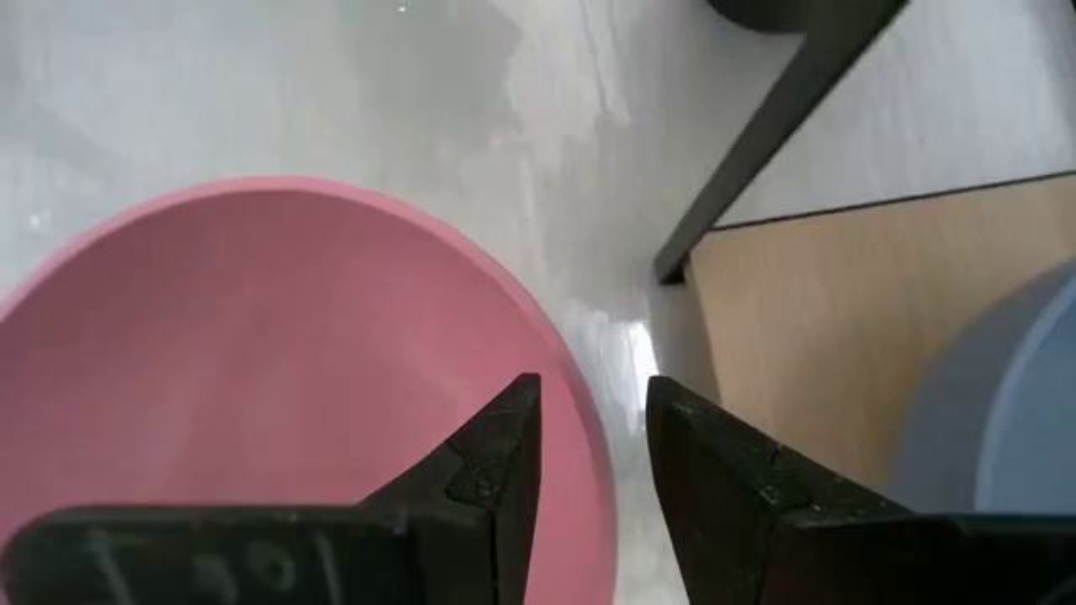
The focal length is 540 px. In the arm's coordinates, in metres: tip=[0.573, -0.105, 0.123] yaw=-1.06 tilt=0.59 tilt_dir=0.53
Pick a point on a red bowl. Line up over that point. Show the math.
Red bowl: pixel (251, 387)
Spot straight below the gripper: (580, 407)
Gap right in the picture: about -0.115 m
Gap up in the picture: about 0.008 m
Picture right, in the arm's axes = (cos(yaw), sin(yaw)) = (cos(-1.06), sin(-1.06)) = (0.489, -0.872)
Picture up, in the arm's axes = (-sin(yaw), cos(yaw)) = (0.872, 0.489)
Move = gap right * picture right + gap up * picture up = -0.115 * (0.489, -0.872) + 0.008 * (0.872, 0.489) = (-0.049, 0.104) m
Goal = tip + move = (0.573, -0.105) + (-0.049, 0.104) = (0.524, -0.001) m
Length of the move = sqrt((-0.049)^2 + 0.104^2) = 0.115 m
Lined up before the move (within 0.02 m)? 0.115 >= 0.02, so no
